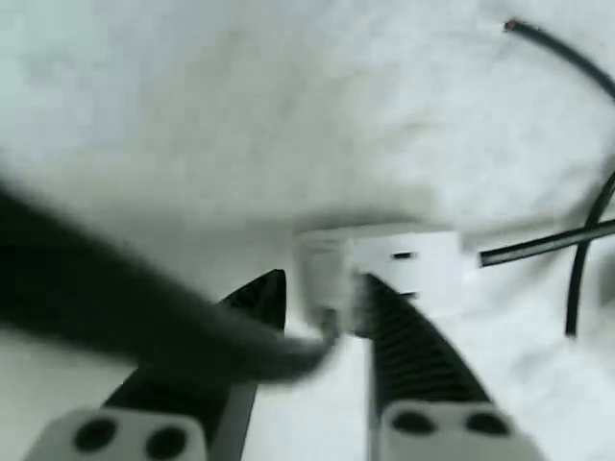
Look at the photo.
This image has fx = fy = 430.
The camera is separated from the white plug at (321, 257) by 13.6 cm.
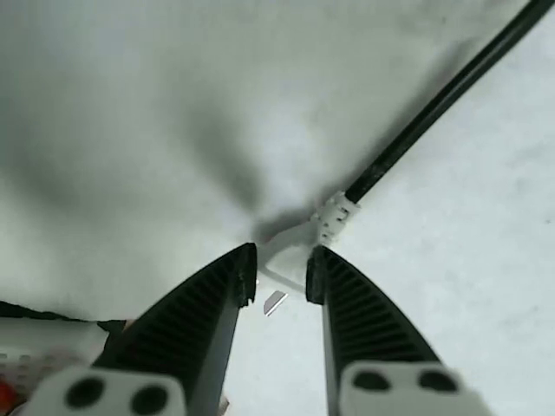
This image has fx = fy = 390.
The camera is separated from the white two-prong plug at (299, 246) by 11.8 cm.
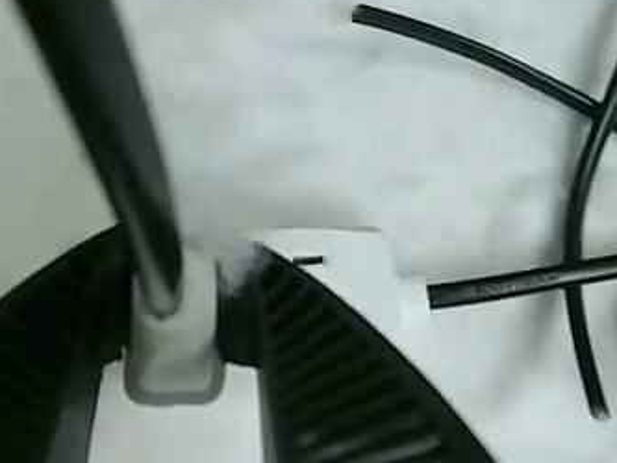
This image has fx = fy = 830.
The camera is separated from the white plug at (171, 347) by 12.0 cm.
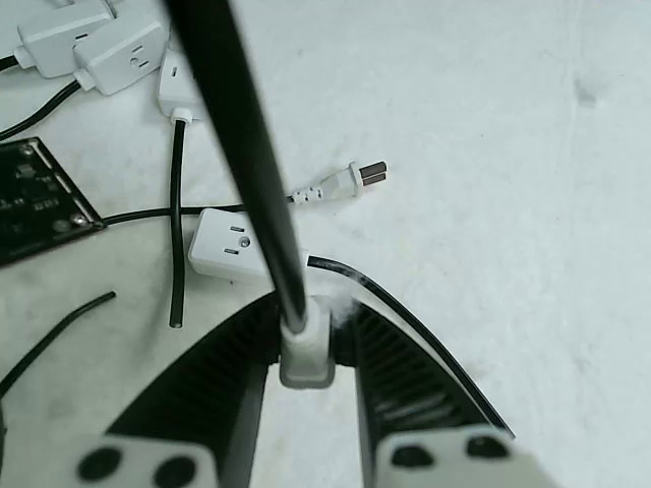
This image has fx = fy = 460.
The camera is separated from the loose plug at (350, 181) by 24.1 cm.
